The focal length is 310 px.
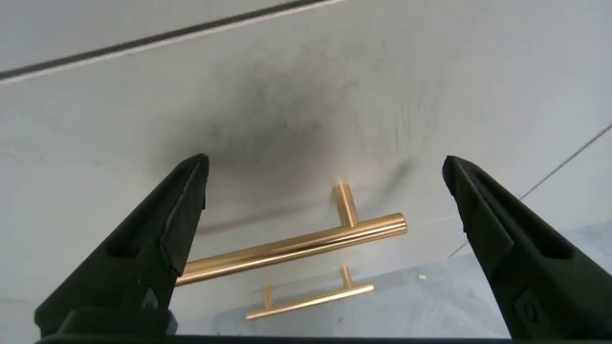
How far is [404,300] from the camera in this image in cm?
57.2

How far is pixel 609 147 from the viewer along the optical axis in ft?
0.672

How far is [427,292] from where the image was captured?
571mm

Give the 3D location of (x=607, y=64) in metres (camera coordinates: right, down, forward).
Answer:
(0.128, -0.046, 0.131)

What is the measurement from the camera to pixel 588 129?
176 mm

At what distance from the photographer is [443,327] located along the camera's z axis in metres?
0.544

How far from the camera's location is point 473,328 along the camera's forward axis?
536mm

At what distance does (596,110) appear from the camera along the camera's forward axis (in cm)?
16.0

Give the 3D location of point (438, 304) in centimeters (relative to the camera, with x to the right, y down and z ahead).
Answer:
(24.1, 23.8, 56.0)

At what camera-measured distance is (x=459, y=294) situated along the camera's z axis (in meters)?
0.562

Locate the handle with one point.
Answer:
(296, 247)
